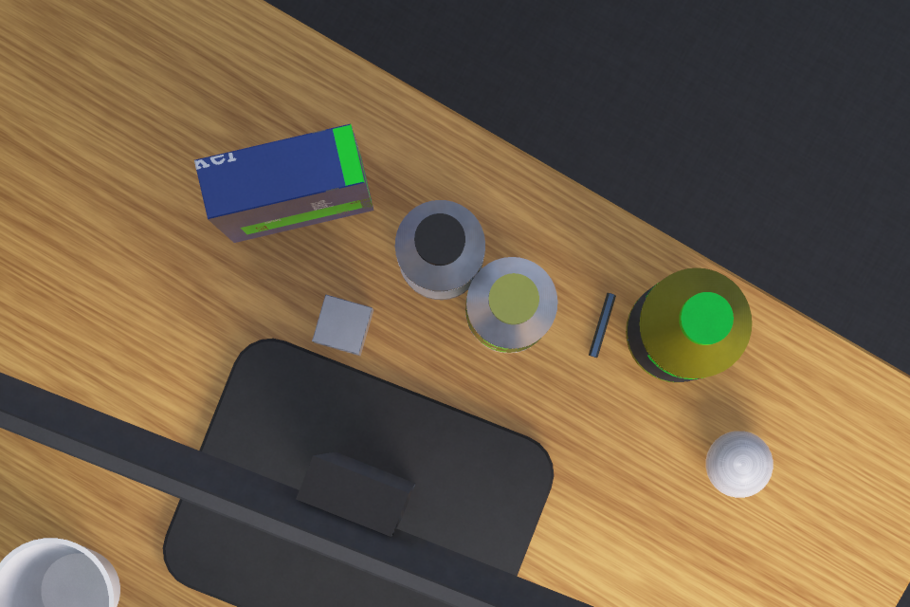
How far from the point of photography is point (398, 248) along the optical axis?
149.3 centimetres

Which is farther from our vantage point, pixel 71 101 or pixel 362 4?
pixel 362 4

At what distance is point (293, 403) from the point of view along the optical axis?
1.592 metres

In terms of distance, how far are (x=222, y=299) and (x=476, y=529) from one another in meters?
0.222

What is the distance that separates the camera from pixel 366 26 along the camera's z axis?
224.2 centimetres

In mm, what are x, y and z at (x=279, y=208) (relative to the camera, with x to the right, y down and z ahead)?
(-104, -56, 1460)

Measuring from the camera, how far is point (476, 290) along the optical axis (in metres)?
1.498

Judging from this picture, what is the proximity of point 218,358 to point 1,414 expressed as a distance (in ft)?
1.598

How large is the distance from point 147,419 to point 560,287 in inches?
11.08

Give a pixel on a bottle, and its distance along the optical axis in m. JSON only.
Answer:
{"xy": [689, 326], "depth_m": 1.411}

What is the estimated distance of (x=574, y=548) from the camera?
1597 mm

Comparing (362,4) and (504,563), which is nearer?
(504,563)

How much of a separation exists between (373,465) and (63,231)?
0.253 meters

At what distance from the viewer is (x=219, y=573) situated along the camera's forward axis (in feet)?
5.203

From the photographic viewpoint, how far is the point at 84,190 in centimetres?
160.9

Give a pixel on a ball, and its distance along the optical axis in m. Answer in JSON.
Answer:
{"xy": [739, 464], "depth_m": 1.558}

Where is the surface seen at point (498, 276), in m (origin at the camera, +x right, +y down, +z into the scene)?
(0.026, -0.016, 1.487)

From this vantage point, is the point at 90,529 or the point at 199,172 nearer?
the point at 199,172

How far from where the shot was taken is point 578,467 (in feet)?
5.249
